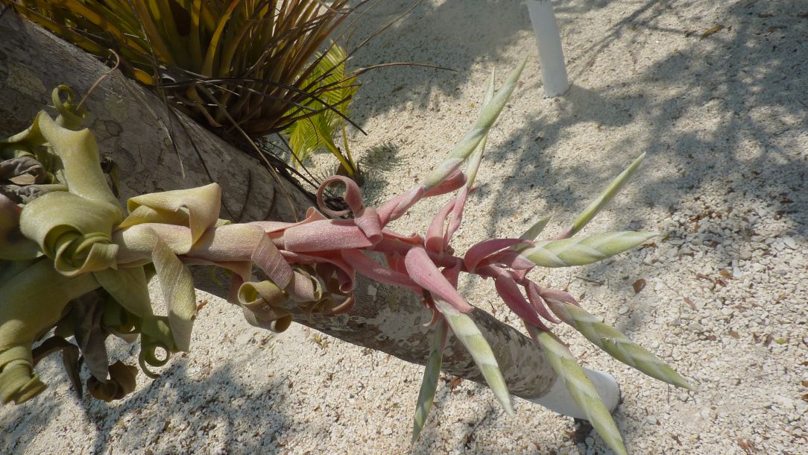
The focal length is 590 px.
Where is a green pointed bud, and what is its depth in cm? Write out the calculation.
Position in the image: (616, 341)
Opposite edges: (545, 298), (690, 387)
Size in pixels = sqrt((690 - 545)^2 + (387 - 298)^2) = 170 px
True size ≈ 12.1 cm
Distance from the camera = focal length * true size / size in pixels = 590 * 12.1 / 170 = 42.0 cm
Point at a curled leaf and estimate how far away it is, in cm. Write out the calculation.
Position in the image: (114, 383)
Opposite edges: (90, 394), (136, 371)
Size in pixels = sqrt((136 - 90)^2 + (394 - 371)^2) = 51 px
True size ≈ 3.6 cm
Distance from the camera = focal length * true size / size in pixels = 590 * 3.6 / 51 = 41.6 cm
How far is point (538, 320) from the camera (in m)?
0.441
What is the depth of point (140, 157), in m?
0.579
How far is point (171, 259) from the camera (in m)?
0.338
